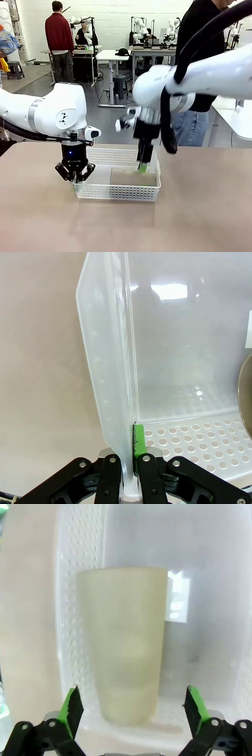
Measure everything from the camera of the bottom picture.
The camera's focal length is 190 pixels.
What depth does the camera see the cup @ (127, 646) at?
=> 158 millimetres.
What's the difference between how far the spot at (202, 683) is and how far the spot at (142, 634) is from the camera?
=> 63 millimetres.
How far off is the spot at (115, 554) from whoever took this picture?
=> 226 millimetres.
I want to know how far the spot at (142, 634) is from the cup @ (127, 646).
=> 16 millimetres.
